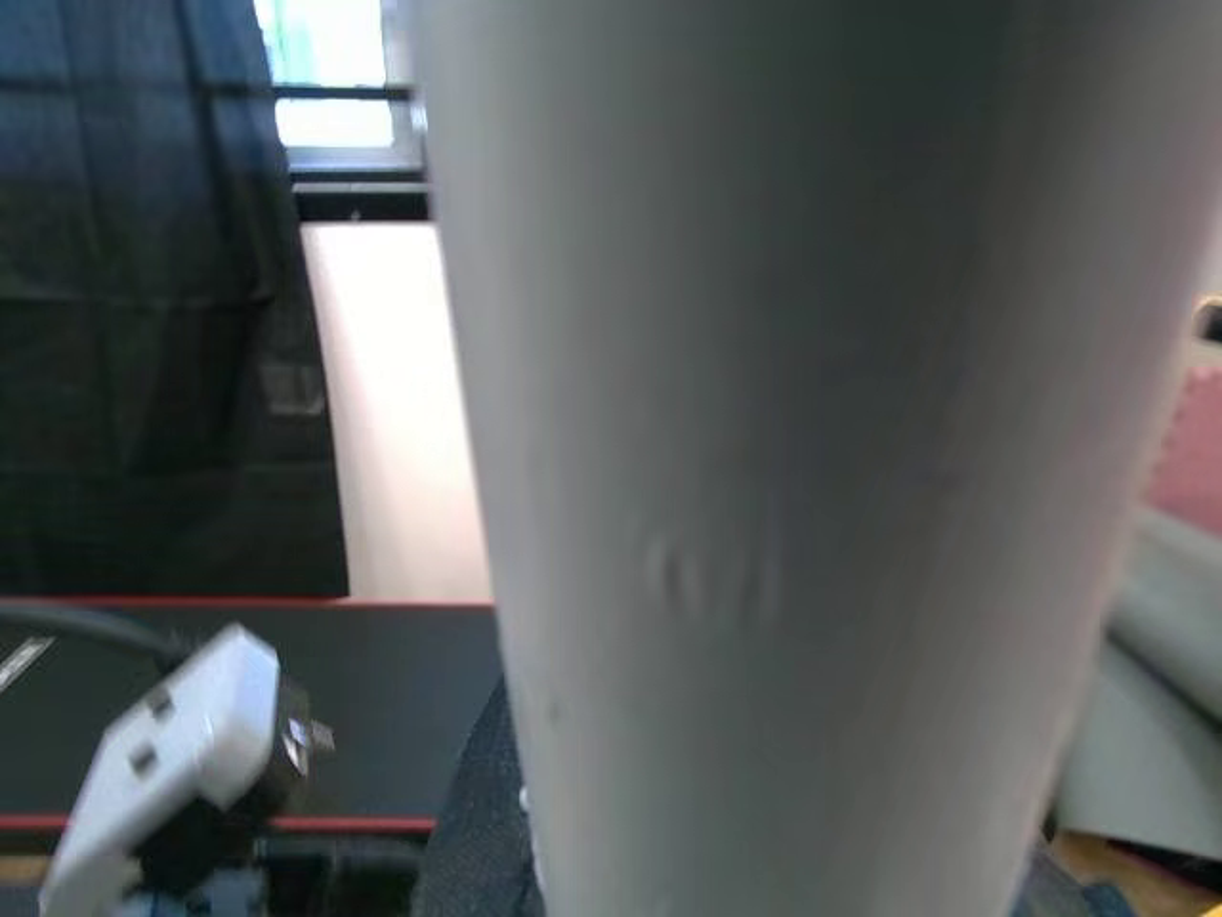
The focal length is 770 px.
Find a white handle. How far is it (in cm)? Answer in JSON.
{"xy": [802, 461], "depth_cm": 6.4}
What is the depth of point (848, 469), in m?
0.064
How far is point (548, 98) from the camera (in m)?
0.060
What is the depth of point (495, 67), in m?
0.060
